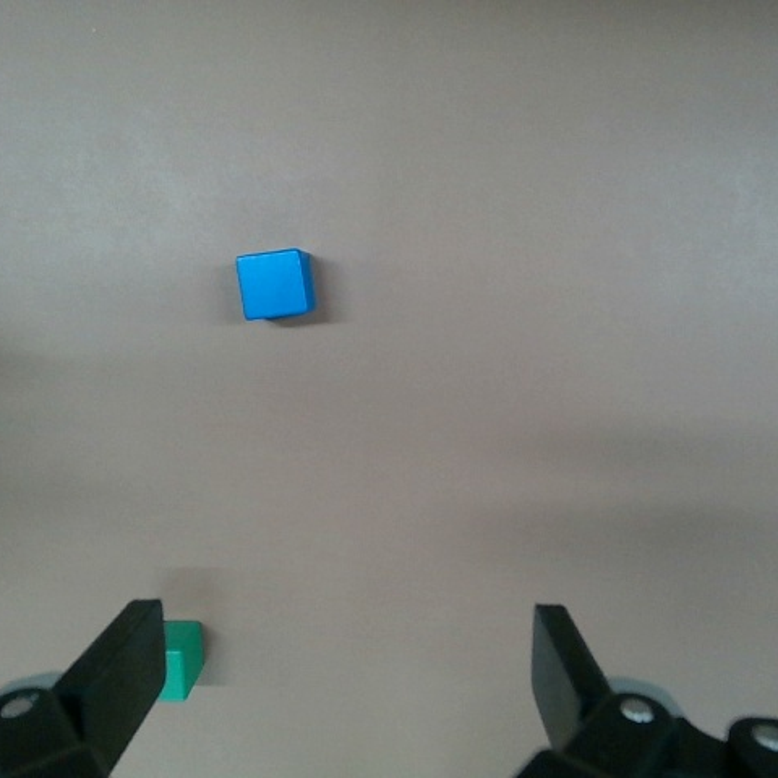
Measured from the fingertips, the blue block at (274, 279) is 36 cm away.
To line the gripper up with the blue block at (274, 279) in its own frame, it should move 8 cm to the left and 11 cm up.
